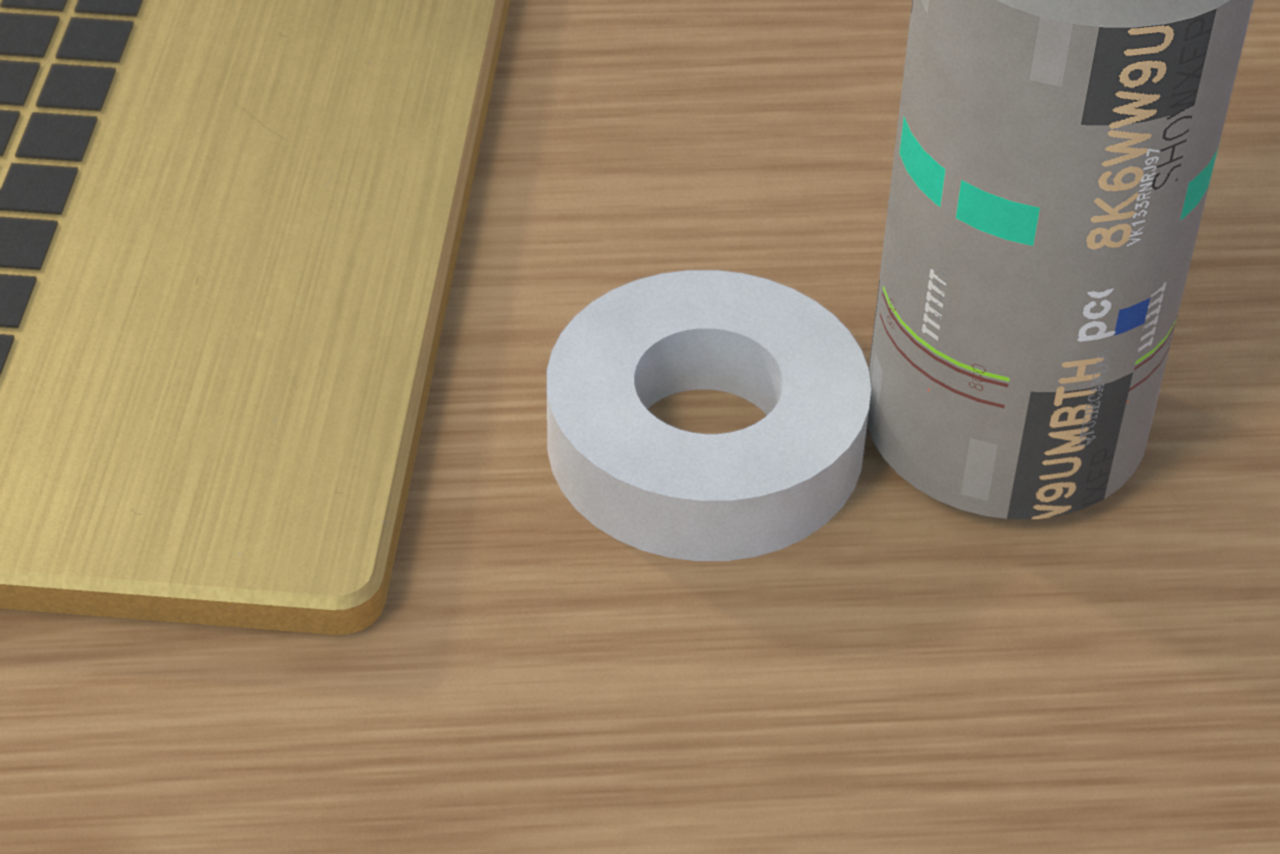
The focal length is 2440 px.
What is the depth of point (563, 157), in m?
0.601
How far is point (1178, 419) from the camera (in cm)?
54.3
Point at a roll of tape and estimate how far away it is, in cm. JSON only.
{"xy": [696, 474], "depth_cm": 50.3}
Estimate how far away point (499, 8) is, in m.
0.625
